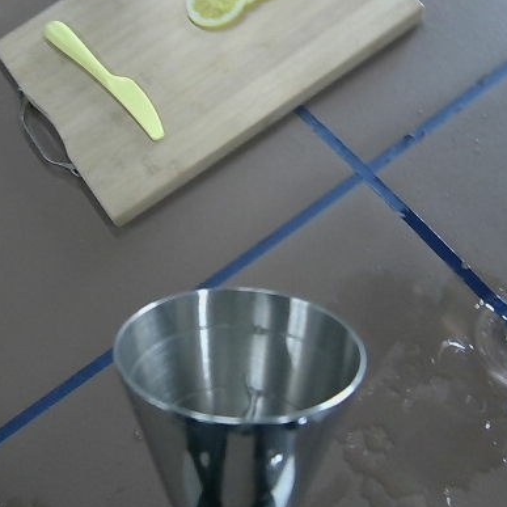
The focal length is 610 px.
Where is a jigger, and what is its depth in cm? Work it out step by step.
Location: (220, 442)
Edges: (134, 410), (341, 410)
Span in pixels = 341 - 134 = 207 px
Actual span ≈ 6.2 cm
Depth = focal length · actual span / span in pixels = 610 · 6.2 / 207 = 18.3 cm
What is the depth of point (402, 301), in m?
0.441
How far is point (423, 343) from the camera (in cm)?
42.8
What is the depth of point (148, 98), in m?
0.523
